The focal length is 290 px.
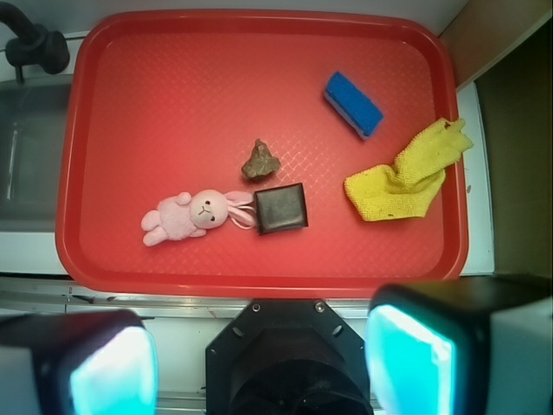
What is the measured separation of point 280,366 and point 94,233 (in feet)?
0.709

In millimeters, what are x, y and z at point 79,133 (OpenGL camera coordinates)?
(-186, 79, -278)

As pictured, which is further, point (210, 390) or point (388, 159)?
point (388, 159)

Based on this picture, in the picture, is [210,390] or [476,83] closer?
[210,390]

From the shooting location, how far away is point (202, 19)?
0.295 metres

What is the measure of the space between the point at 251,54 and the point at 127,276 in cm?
26.2

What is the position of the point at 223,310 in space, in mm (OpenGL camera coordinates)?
(-38, -96, -274)

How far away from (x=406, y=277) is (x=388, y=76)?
0.718 ft

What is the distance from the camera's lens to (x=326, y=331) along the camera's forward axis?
0.256 m

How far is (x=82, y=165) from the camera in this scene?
281 mm

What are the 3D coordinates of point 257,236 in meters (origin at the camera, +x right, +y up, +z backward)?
(-0.006, -0.024, -0.284)

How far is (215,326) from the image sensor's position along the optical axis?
27.5 cm

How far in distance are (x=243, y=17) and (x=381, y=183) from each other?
22.9cm

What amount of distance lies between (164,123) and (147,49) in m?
0.088

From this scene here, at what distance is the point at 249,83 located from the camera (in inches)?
11.78

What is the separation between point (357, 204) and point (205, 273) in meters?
0.164

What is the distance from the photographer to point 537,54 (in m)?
0.223

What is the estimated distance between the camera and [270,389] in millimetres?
183

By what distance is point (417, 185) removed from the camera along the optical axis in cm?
28.2

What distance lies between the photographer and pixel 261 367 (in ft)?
0.635

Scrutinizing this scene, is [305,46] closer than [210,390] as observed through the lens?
No
